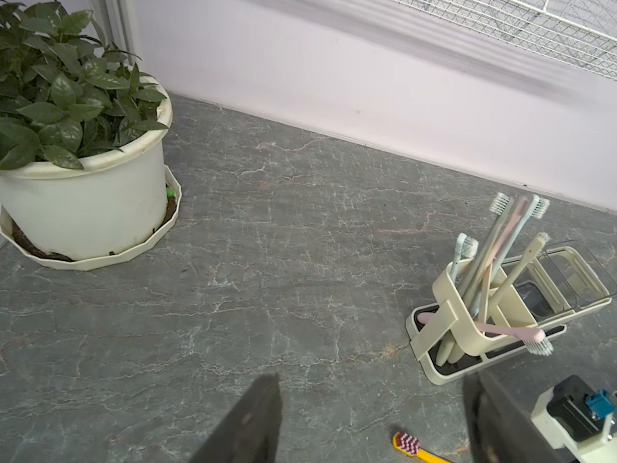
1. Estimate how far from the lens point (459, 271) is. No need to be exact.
Approximately 0.33 metres.
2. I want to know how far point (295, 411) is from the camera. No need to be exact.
Approximately 0.34 metres.
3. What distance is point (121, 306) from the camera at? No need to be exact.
Approximately 0.38 metres.
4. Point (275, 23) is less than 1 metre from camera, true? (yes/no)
Yes.
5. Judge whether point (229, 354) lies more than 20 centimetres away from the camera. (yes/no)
Yes.
